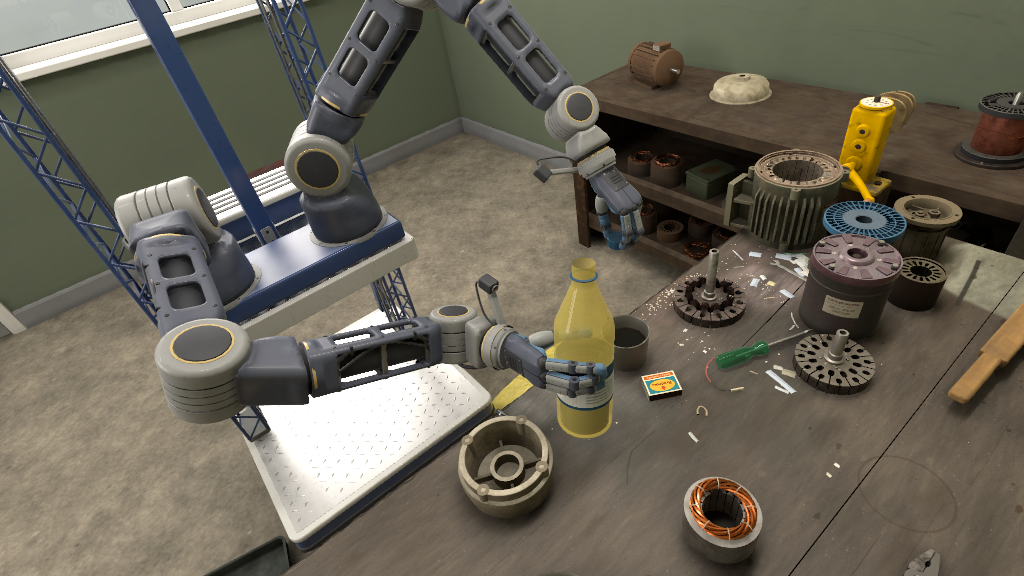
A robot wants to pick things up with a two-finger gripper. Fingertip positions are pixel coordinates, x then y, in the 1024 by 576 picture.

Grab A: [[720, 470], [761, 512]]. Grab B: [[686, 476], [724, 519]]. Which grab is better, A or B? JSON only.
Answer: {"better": "B", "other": "slips"}

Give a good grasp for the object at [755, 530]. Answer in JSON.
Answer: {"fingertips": [[680, 506], [762, 535]]}

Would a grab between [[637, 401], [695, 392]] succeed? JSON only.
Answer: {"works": true}

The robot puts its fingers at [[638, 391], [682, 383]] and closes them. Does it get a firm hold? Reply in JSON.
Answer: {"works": true}

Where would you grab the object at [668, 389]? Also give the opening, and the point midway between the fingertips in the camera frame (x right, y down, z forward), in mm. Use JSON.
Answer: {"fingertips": [[637, 390], [683, 381]], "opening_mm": 72, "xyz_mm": [230, 152, 802]}

